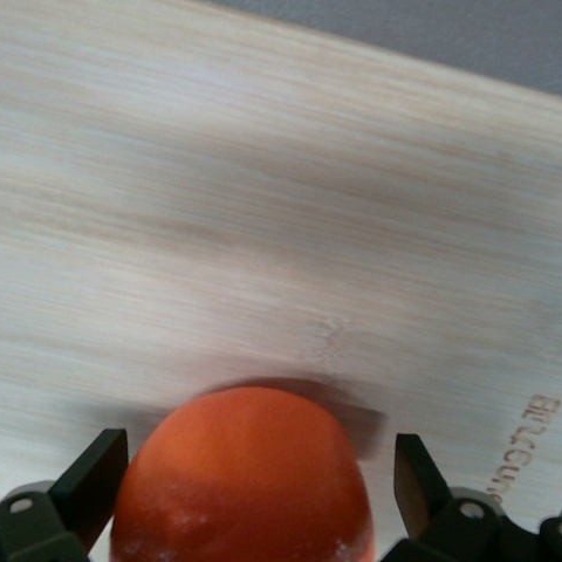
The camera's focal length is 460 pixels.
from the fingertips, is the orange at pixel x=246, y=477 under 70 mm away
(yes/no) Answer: yes
